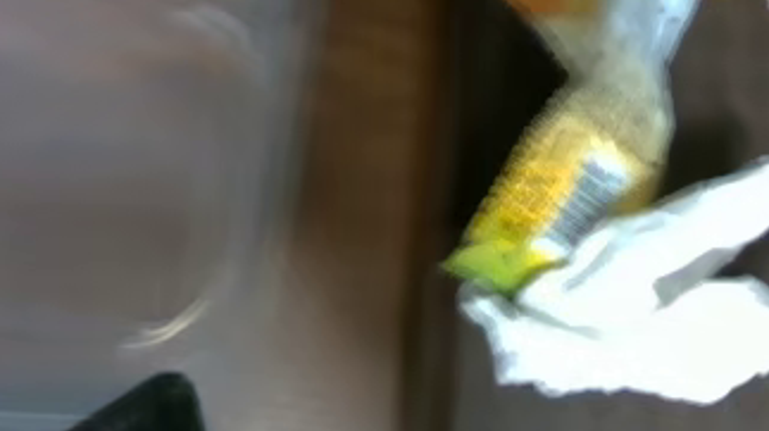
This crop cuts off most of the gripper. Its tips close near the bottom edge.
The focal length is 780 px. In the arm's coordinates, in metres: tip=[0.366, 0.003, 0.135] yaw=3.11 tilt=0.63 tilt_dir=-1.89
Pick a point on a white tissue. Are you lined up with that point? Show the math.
White tissue: pixel (622, 322)
Going straight down, the gripper lands at: (396, 312)
Offset right in the image ≈ 0.063 m
Offset up in the image ≈ -0.001 m
Image right, in the arm's axes = (cos(yaw), sin(yaw)) = (cos(3.11), sin(3.11)) = (-1.000, 0.032)
Image up, in the arm's axes = (-sin(yaw), cos(yaw)) = (-0.032, -1.000)
Move = offset right · image right + offset up · image up = 0.063 · (-1.000, 0.032) + (-0.001) · (-0.032, -1.000) = (-0.063, 0.003) m
Goal = tip + move = (0.366, 0.003) + (-0.063, 0.003) = (0.303, 0.006) m
Distance to move = √((-0.063)² + 0.003²) = 0.063 m
Lined up (within 0.02 m)? 0.063 ≥ 0.02, so no
